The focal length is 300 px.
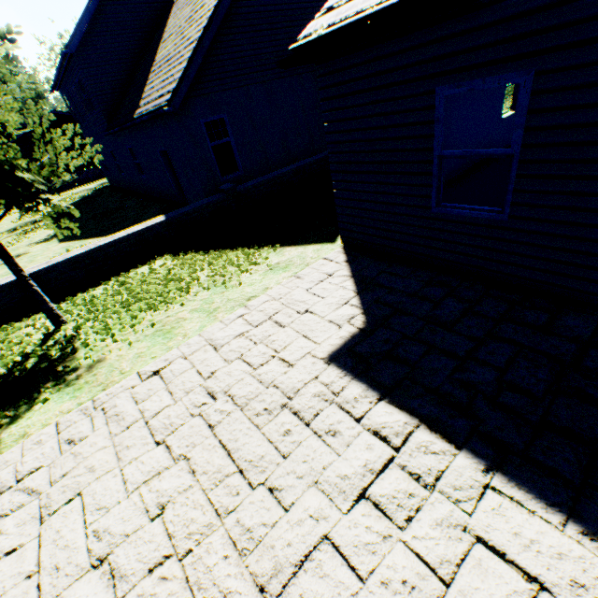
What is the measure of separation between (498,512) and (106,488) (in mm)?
3584

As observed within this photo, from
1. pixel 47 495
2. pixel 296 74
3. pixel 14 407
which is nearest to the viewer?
pixel 47 495

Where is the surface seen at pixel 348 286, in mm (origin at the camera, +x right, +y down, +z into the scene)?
(848, -218, 5168)

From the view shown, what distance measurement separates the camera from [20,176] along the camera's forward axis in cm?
529

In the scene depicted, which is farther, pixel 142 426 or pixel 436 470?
pixel 142 426

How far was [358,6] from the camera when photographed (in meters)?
3.85

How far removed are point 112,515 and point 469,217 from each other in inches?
214

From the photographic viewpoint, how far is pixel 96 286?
24.7 feet

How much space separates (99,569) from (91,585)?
0.10 m

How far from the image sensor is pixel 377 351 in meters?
3.80

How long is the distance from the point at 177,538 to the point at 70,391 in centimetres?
310

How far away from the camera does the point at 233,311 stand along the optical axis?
529cm

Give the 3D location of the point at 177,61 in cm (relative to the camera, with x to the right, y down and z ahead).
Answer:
(-402, -790, 993)

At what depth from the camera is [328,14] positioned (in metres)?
4.29

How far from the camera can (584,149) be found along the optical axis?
3.02 metres

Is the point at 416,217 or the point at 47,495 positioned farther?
the point at 416,217

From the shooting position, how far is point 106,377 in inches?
179

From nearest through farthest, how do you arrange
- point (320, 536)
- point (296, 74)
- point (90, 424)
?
point (320, 536) → point (90, 424) → point (296, 74)

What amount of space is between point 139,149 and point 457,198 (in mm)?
14240

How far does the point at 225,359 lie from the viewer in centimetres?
430

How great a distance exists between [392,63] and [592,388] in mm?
4418

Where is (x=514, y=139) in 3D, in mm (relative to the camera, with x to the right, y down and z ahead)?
(2449, -1812, 3400)

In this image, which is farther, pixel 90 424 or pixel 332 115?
pixel 332 115
